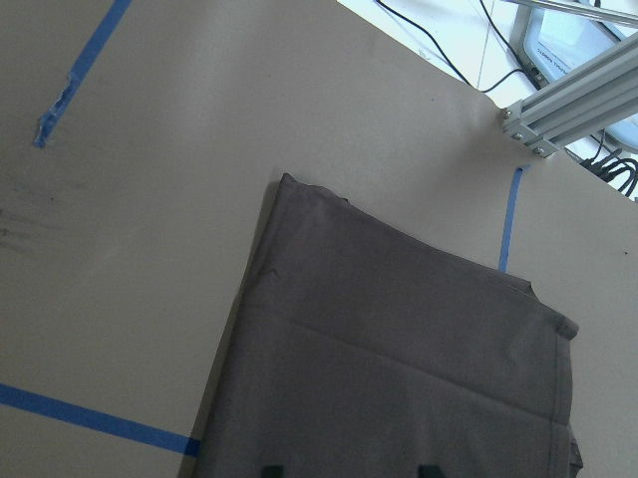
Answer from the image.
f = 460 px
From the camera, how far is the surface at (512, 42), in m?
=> 0.720 metres.
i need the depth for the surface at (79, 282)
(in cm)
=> 29.2 centimetres.
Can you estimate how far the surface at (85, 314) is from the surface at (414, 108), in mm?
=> 341 millimetres.
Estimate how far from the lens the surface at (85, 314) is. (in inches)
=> 11.4 inches.
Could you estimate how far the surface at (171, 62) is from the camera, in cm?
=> 35.4 centimetres.
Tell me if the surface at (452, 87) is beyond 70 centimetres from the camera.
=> No.
